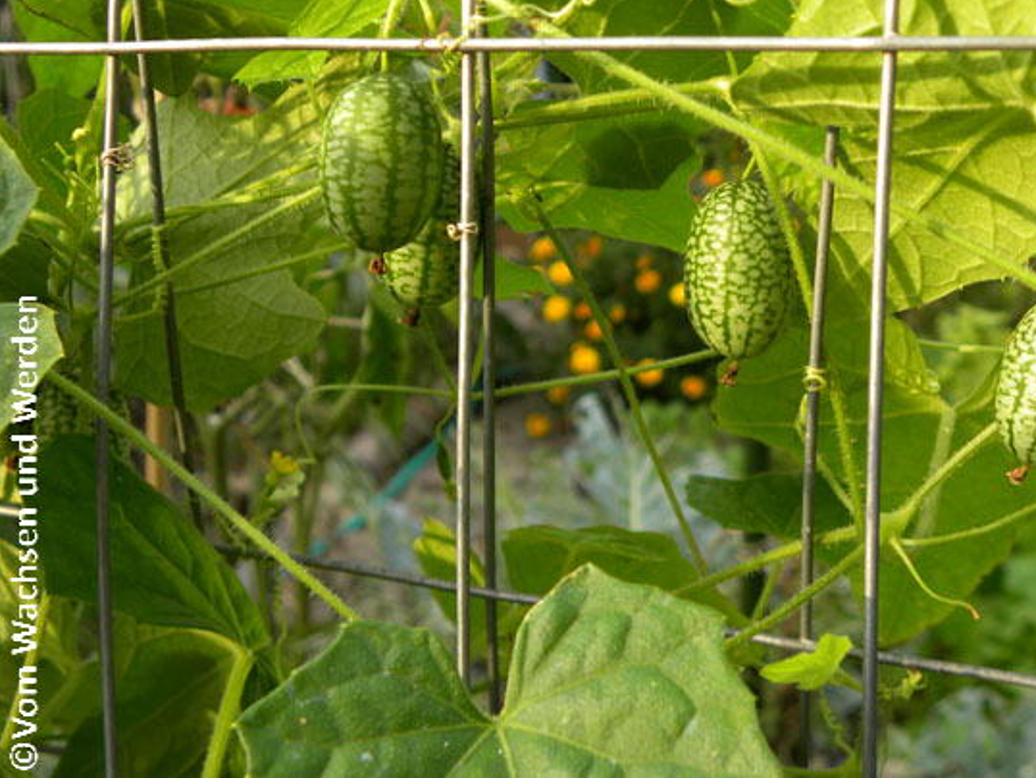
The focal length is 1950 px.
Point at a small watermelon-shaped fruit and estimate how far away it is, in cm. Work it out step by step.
Pixel: (738, 270)
Edges: (736, 181), (740, 359)
Size in the image = √((740 − 736)² + (359 − 181)²) = 178 px
Physical size ≈ 3.0 cm
Distance = focal length × physical size ÷ size in the image = 1950 × 3.0 ÷ 178 = 32.9 cm
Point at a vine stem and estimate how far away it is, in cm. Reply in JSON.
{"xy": [844, 181], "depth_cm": 30.2}
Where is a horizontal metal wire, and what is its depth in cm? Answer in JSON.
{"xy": [884, 659], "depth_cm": 31.8}
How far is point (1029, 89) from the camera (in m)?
0.297
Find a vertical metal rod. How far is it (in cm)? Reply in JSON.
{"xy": [468, 143], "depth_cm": 30.2}
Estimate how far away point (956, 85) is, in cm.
29.8
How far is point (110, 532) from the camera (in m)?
0.363
